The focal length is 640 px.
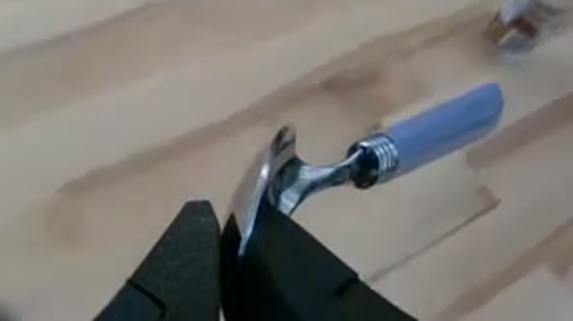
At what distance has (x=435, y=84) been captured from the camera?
0.512 m

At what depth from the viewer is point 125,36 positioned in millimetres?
419

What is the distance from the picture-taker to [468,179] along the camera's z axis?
480mm

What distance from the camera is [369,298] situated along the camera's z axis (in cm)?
7.5

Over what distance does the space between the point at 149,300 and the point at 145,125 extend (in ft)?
1.100

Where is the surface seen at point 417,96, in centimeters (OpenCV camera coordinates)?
(9.3, -4.8, 50.0)

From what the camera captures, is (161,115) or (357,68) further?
(357,68)

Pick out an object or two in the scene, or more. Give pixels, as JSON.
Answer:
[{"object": "lavender handle", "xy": [431, 123]}]

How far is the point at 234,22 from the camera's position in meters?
0.463

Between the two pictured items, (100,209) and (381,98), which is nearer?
(100,209)

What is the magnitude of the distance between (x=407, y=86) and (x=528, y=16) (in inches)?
4.40

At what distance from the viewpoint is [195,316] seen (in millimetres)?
67

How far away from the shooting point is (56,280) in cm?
33.0

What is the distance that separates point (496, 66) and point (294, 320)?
1.693ft

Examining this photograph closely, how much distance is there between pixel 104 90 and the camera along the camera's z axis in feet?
1.290

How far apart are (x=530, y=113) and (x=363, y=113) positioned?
0.147 meters

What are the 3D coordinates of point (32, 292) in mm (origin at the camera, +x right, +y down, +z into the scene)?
(-132, 70, 322)

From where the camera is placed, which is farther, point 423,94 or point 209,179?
point 423,94
